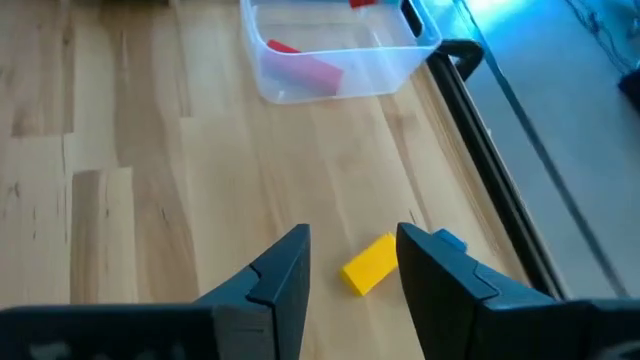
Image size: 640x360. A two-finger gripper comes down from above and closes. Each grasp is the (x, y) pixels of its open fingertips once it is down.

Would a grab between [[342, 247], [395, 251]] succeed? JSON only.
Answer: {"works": true}

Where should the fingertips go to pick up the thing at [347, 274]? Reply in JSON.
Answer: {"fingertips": [[354, 242], [387, 287]]}

